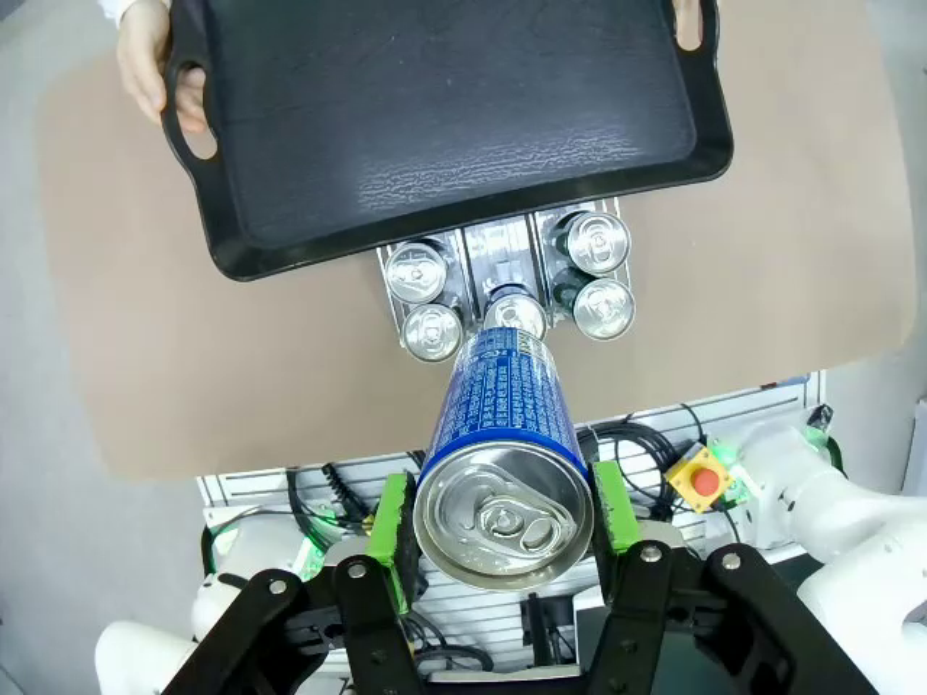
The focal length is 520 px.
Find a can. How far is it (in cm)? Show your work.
Pixel: (416, 268)
Edge pixels: (384, 272), (446, 272)
Apparent span = 446 - 384 = 62 px
Actual span ≈ 5.2 cm
Distance from the camera = focal length × actual span / apparent span = 520 × 5.2 / 62 = 43.6 cm
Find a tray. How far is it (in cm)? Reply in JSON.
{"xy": [374, 122], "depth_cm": 35.2}
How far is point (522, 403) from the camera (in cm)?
16.7
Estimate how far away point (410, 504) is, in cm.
14.5
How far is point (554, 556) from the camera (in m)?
0.139
